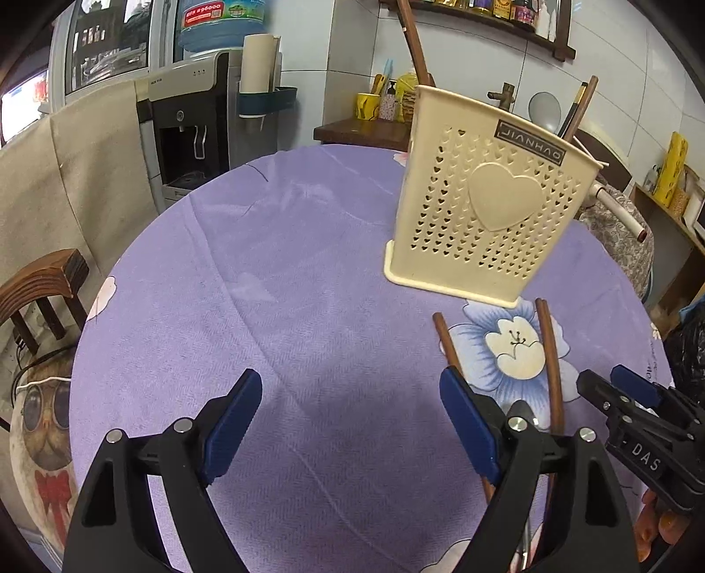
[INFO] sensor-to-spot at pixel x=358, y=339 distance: 0.181 metres
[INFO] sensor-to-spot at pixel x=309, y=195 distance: 0.309 metres
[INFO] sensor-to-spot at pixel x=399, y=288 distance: 0.220 metres
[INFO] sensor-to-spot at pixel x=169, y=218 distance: 0.261 metres
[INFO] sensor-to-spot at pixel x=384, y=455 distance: 0.129 metres
